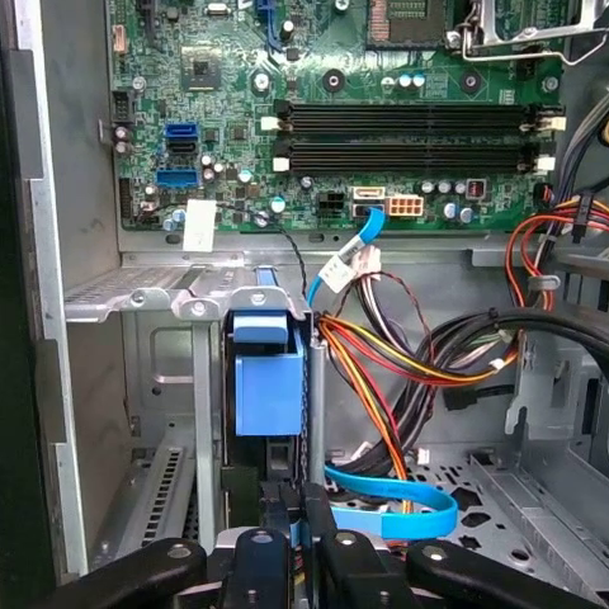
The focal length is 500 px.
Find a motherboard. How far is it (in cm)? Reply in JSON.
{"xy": [305, 114], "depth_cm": 26.9}
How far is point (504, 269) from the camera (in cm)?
30.4
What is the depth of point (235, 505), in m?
0.169
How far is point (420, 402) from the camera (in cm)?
25.9
